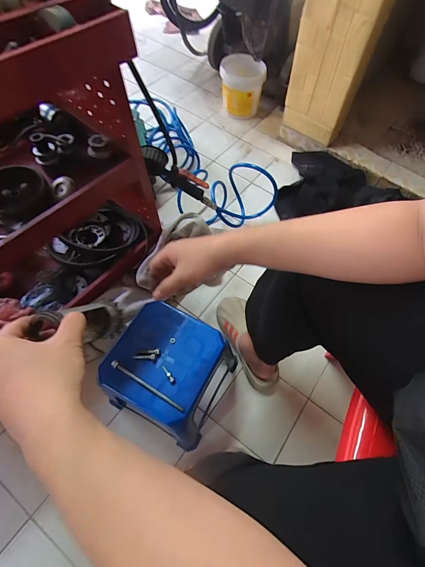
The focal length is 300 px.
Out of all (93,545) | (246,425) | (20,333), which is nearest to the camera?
(93,545)

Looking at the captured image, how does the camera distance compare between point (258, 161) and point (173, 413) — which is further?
point (258, 161)

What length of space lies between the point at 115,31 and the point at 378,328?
1.897 feet

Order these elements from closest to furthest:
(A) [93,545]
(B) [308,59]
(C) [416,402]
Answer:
(A) [93,545], (C) [416,402], (B) [308,59]

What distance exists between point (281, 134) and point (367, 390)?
4.271 feet

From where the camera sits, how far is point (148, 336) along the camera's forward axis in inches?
26.73

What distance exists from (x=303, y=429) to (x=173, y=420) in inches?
16.27

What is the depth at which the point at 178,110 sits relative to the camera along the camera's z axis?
149.4cm

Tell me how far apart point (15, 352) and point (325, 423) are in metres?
0.79

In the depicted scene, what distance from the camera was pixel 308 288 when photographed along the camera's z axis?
510 millimetres

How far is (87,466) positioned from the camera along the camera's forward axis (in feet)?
0.77

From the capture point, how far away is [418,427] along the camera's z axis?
268 millimetres

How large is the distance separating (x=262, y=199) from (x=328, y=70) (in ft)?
1.75

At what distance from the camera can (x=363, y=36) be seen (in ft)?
3.16

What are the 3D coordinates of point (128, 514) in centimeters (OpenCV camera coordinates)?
(-5.7, 15.9, 22.1)

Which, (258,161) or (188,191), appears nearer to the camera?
(188,191)

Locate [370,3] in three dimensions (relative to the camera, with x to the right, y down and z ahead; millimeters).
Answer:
(493, -872, 869)

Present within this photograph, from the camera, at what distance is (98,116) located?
74.7 centimetres

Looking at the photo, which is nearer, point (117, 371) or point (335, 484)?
point (335, 484)

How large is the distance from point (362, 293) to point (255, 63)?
134.6 cm

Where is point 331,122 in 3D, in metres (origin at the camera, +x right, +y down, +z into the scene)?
(0.508, -0.683, 1.217)

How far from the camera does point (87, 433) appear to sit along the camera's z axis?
0.25m

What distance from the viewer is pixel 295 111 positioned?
1.27 m
